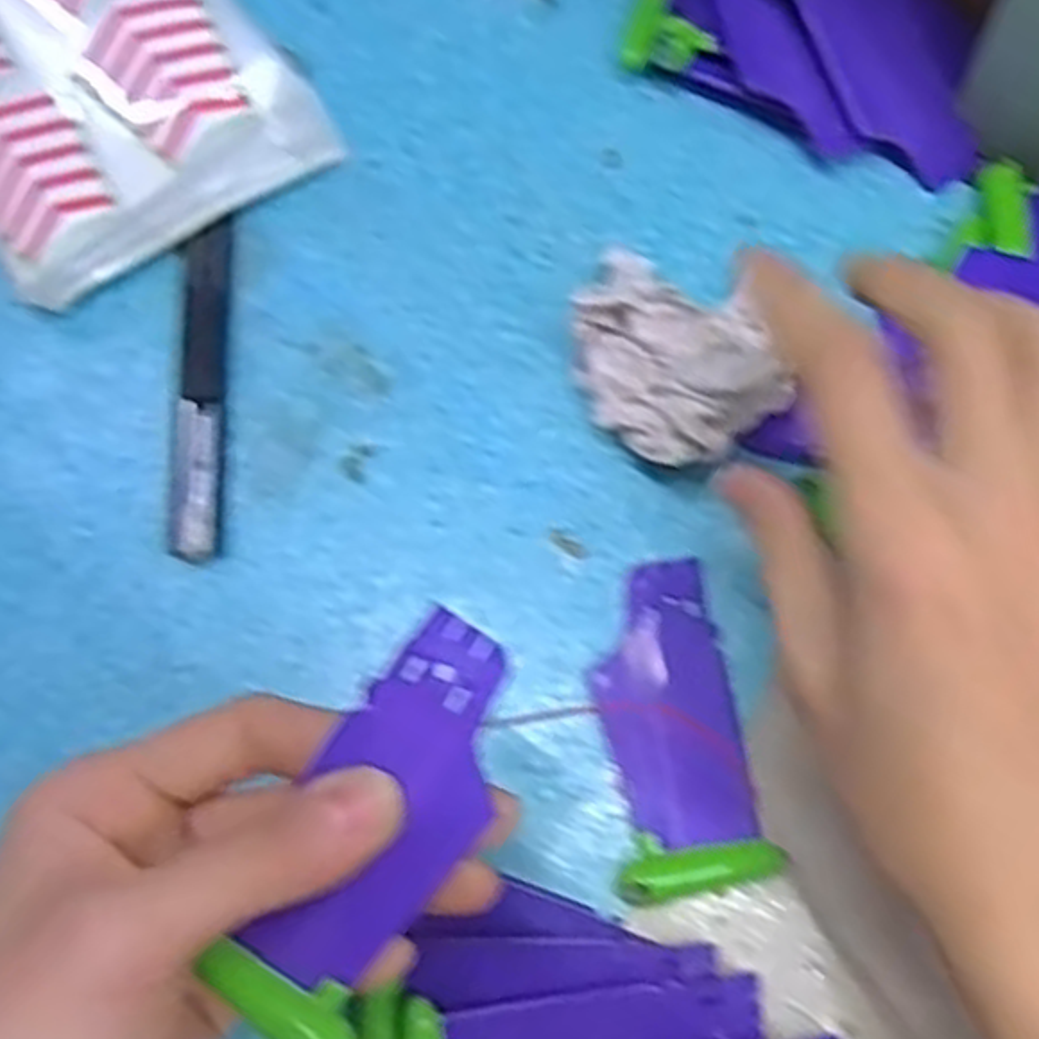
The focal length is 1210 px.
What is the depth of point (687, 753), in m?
0.323
